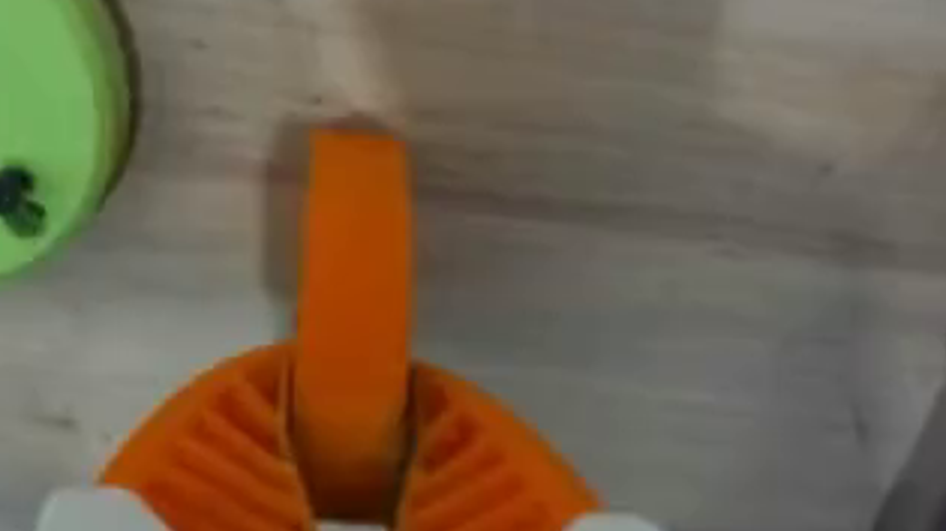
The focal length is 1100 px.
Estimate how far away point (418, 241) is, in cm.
25.5
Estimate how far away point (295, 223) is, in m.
0.25
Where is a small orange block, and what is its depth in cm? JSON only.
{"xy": [352, 355], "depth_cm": 19.1}
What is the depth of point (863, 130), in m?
0.23
